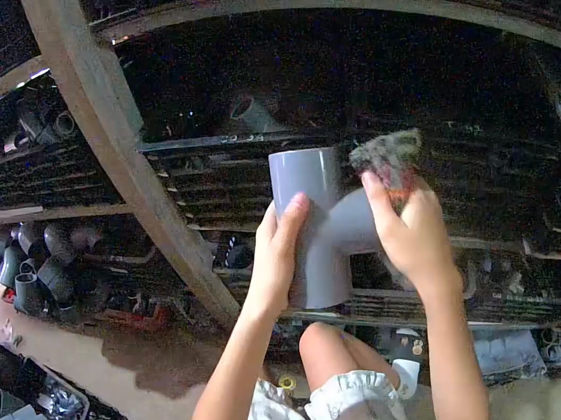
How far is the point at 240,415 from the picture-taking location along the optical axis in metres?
0.301

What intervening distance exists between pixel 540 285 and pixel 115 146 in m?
0.951

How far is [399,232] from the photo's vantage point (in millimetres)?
252

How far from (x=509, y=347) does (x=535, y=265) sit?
29.3 cm

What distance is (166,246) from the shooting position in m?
0.688

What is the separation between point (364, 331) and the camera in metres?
0.887

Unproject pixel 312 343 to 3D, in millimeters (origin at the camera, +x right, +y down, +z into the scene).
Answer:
(57, 249, 578)

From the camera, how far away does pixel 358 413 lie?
1.383ft

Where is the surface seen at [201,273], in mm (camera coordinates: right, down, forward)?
(-183, 142, 730)

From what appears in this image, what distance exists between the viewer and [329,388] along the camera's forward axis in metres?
0.475

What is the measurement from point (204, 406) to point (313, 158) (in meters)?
0.271

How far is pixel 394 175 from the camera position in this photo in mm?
254

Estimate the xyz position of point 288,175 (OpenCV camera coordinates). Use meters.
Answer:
(0.007, -0.031, 0.294)

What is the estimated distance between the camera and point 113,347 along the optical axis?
3.741ft

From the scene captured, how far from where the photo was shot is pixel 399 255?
254 mm
